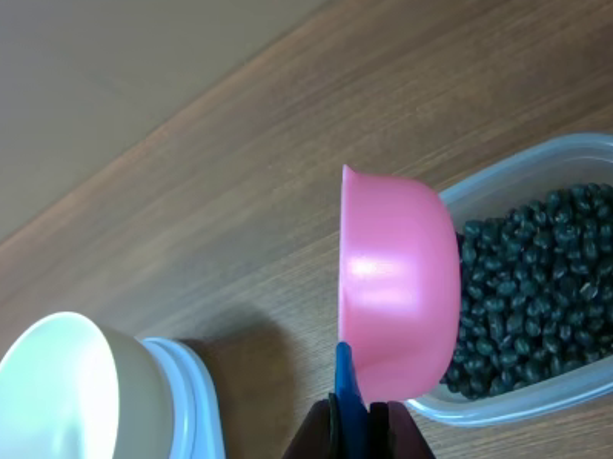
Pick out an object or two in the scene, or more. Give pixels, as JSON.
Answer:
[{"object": "round pink plastic scoop", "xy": [398, 297]}]

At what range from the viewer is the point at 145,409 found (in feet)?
1.122

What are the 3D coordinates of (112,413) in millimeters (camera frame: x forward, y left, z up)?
(324, 120, -116)

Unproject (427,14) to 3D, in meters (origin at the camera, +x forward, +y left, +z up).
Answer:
(0.410, -0.102, 0.179)

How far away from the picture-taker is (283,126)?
469mm

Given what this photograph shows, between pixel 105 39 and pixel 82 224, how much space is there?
224 millimetres

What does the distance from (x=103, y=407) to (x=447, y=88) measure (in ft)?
1.231

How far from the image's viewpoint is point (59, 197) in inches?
26.17

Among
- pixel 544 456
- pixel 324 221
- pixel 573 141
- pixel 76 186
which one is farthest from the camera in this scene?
pixel 76 186

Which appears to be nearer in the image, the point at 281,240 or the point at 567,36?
the point at 567,36

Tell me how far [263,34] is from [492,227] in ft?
1.137

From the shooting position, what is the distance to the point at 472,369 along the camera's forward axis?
0.253m

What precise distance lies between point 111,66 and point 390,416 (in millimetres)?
518

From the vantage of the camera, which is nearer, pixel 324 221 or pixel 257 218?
pixel 324 221

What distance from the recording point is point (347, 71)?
1.452 feet

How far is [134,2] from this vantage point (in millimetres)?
465

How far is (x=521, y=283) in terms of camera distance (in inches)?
9.53

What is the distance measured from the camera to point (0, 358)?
0.622 m
